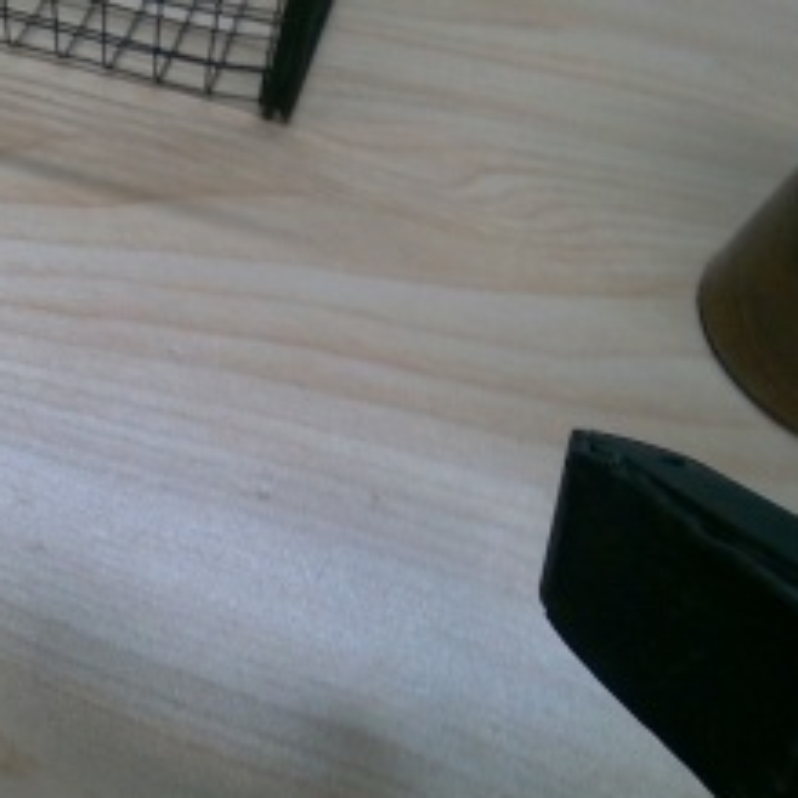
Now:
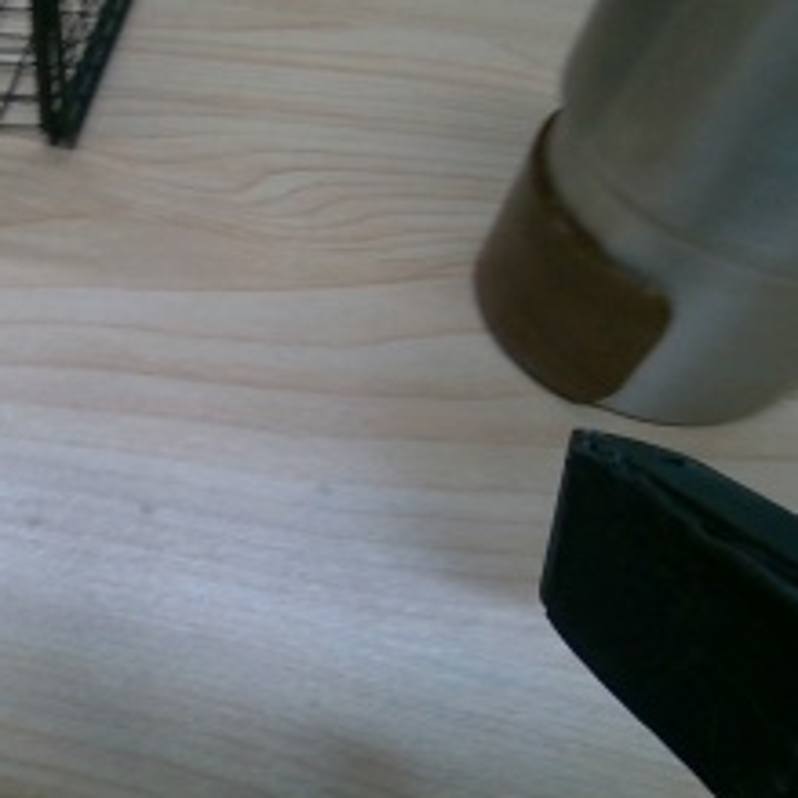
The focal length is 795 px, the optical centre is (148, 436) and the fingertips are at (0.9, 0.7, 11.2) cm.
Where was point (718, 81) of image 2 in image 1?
out of view
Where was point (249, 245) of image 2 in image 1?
[467, 243]
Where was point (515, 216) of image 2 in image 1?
[771, 241]
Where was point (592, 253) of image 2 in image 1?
out of view
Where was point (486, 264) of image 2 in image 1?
[714, 288]
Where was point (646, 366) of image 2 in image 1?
out of view
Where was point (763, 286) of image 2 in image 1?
out of view
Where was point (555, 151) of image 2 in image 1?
out of view
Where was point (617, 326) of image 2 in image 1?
out of view
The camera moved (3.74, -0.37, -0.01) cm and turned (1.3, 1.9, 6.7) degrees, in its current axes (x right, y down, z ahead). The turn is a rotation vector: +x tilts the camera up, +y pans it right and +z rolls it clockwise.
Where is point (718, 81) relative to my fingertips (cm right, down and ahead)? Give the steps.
In image 1: out of view, so can't triangulate
Depth ≈ 10.6 cm
Right of the camera = (x − centre x) × depth ÷ focal length = (718 − 148) × 10.6 ÷ 795 = 7.6 cm
Down from the camera = (y − centre y) × depth ÷ focal length = (81 − 436) × 10.6 ÷ 795 = -4.7 cm
From the fingertips = (right, down, depth) − fingertips = (7.6, -4.7, 10.6) − (0.9, 0.7, 11.2) = (6.7, -5.4, -0.6) cm
Between the fingers? no
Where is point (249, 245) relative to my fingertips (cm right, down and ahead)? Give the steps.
In image 1: (467, 243)
Lens distortion: small
With the camera's turn undone = (467, 243) rotated by (-1.3, -1.9, -6.7) degrees = (412, 231)
Disparity in x = 412 − 249 = 163 px
Pixels from centre = 412 − 148 = 264 px
Depth = (focal length × move right − pixels from centre × move ahead) ÷ disparity = (795 × 3.74 − 264 × (-0.01)) ÷ 163 = (2973.3 − (-2.64)) ÷ 163 = 2975.94 ÷ 163 = 18.3 cm
Right of the camera = (x − centre x) × depth ÷ focal length = (249 − 148) × 18.3 ÷ 795 = 2.3 cm
Down from the camera = (y − centre y) × depth ÷ focal length = (245 − 436) × 18.3 ÷ 795 = -4.4 cm
From the fingertips = (right, down, depth) − fingertips = (2.3, -4.4, 18.3) − (0.9, 0.7, 11.2) = (1.4, -5.1, 7.1) cm
Between the fingers? no
